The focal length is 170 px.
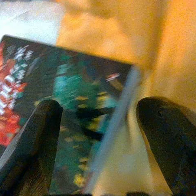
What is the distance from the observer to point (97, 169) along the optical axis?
0.327ft

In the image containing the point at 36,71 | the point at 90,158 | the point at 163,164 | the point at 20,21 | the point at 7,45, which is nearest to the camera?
the point at 163,164

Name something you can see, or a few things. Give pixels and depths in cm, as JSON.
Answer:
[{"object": "book", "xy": [62, 85], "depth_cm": 12.3}]

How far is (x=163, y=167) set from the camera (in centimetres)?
8.0

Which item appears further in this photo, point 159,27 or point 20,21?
point 20,21

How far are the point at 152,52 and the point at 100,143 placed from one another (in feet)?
0.201

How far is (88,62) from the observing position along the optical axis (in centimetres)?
11.5

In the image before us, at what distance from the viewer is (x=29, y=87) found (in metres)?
0.145

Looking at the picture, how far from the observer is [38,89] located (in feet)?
0.453

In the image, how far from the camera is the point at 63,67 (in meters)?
0.126

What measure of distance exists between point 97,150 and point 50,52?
0.297ft

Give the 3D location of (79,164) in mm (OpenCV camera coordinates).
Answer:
(-12, 41, 102)

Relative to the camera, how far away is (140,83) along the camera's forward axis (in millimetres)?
100

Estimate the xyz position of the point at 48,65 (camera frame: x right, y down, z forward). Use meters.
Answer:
(-0.043, -0.028, 0.137)

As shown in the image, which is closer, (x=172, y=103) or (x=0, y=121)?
(x=172, y=103)

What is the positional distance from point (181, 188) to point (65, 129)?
73mm

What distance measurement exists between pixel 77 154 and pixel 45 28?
0.151m

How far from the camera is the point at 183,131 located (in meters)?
0.065
